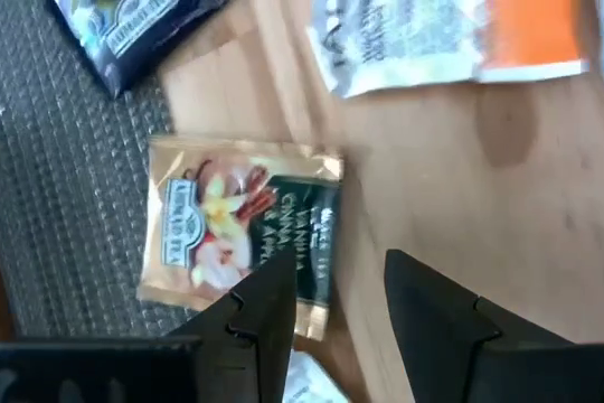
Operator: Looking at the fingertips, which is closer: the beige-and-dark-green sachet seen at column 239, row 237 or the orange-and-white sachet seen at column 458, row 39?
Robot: the beige-and-dark-green sachet
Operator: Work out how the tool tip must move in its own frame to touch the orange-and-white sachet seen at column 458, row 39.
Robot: 0.032 m right, 0.065 m up, 0.019 m forward
